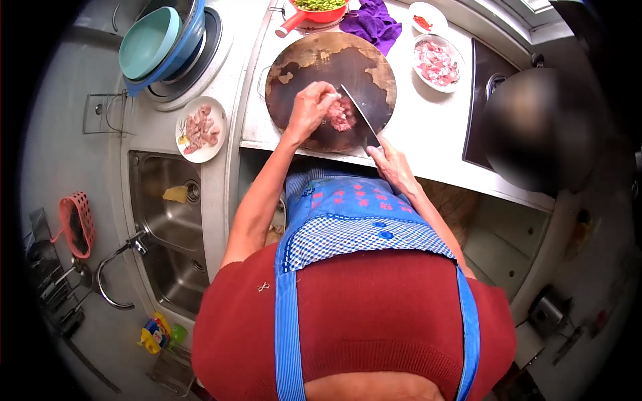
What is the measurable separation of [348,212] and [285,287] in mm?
139

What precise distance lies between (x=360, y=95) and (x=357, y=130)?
0.294 feet

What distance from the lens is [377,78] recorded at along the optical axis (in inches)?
17.30

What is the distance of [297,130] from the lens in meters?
0.32

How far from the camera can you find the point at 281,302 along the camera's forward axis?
6.63 inches

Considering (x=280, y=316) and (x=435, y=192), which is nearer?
(x=280, y=316)

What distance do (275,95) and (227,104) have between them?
13.2 cm

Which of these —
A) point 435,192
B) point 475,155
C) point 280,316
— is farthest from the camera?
point 435,192

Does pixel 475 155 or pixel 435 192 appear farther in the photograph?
pixel 435 192

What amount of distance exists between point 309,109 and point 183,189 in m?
0.68

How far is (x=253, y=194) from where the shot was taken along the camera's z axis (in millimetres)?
330

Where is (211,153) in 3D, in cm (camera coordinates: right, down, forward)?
(-32.1, -11.7, 45.0)

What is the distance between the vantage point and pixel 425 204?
375mm

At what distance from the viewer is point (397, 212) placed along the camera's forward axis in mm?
303

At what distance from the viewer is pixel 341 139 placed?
0.49 m

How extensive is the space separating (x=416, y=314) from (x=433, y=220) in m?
0.25

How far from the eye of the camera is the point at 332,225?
0.25 meters

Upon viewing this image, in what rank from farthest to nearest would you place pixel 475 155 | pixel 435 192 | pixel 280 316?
pixel 435 192 → pixel 475 155 → pixel 280 316

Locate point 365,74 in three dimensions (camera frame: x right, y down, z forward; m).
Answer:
(0.073, -0.305, 0.437)

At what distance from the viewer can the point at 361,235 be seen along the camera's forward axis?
21.9 cm

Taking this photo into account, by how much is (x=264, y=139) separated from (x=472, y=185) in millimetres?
639

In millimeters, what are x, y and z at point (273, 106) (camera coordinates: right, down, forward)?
(-151, -224, 449)
